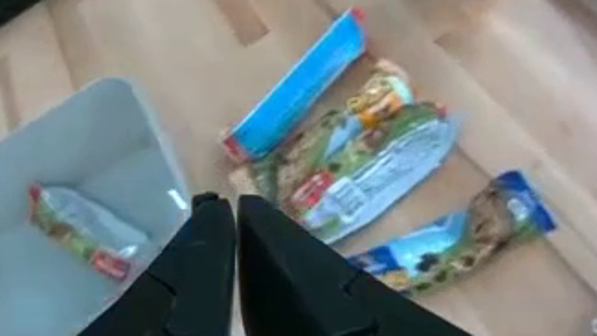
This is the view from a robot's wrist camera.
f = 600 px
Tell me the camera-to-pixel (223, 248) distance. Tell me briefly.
The depth is 3.2 inches.
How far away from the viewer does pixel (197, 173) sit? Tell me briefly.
The camera is 16.7 inches from pixel (197, 173).
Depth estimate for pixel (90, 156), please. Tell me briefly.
Its depth is about 16.6 inches.
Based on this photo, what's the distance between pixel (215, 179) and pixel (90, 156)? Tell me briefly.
approx 3.7 inches
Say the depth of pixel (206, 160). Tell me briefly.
I'd estimate 16.9 inches.
